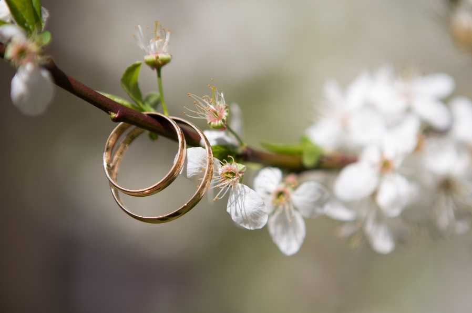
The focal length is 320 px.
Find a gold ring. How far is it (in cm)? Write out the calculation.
Location: (185, 205)
Endpoints: (112, 176), (212, 177)
Span in pixels = sqrt((212 - 112)^2 + (177 - 176)^2) = 100 px
Physical span ≈ 1.9 cm
Distance from the camera = focal length * physical span / span in pixels = 320 * 1.9 / 100 = 6.1 cm
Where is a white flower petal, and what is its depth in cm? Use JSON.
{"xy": [31, 89], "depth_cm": 5.4}
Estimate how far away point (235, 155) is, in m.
0.08
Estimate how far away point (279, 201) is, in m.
0.08
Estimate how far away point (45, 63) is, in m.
0.06
